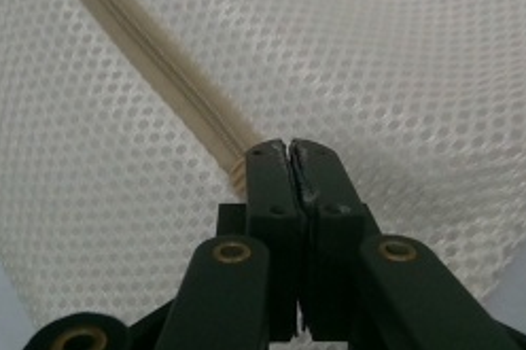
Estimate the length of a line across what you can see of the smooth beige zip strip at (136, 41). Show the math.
Physical size ≈ 1.2 cm
Edges: (123, 53), (155, 26)
Size in the image = √((155 - 123)² + (53 - 26)²) = 42 px
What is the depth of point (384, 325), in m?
0.061
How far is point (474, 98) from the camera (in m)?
0.105
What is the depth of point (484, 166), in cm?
9.7
